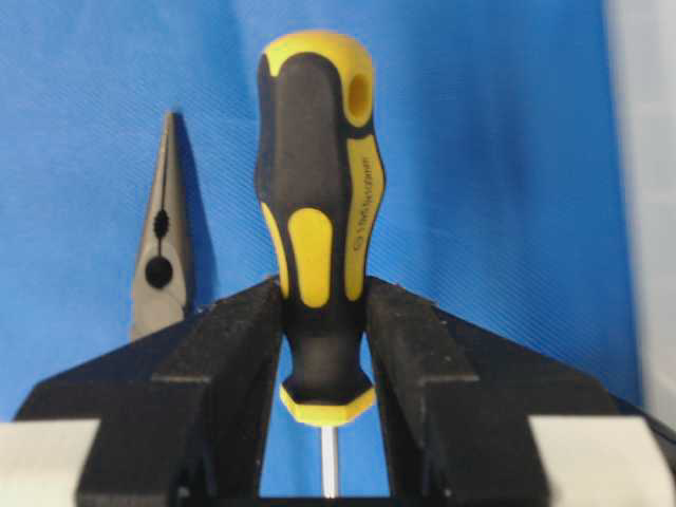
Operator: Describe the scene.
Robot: A screwdriver with a black and yellow handle is between the dark fingers of a gripper, its metal shaft pointing toward the bottom of the photo. To its left is a pointed metal tool that looks like needle-nose pliers. The background is a blue surface, with a pale strip along the right edge.
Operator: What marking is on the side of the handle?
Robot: There is a line of small dark lettering running along its side.
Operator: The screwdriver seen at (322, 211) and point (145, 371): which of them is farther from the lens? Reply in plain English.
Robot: The screwdriver seen at (322, 211), by depth.
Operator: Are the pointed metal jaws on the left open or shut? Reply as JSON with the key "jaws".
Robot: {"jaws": "shut"}
